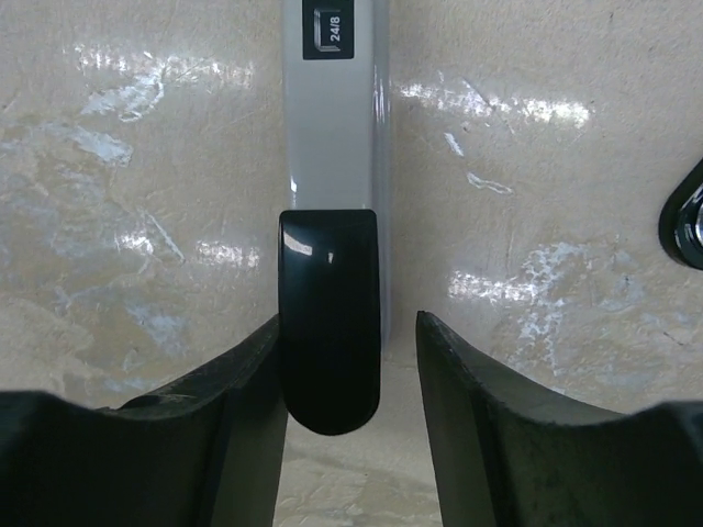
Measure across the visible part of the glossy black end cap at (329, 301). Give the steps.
True span ≈ 6.2 cm
Endpoints: (327, 211), (332, 435)
Span in the image = √((332 − 327)² + (435 − 211)²) = 224 px
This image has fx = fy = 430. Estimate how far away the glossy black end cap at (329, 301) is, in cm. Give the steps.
Depth = focal length × true span ÷ span in the image = 430 × 6.2 ÷ 224 = 11.9 cm
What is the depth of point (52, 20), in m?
0.146
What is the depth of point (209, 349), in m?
0.182
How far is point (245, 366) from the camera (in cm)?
9.5
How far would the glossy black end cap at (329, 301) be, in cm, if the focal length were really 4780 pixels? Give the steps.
Depth = focal length × true span ÷ span in the image = 4780 × 6.2 ÷ 224 = 132.3 cm
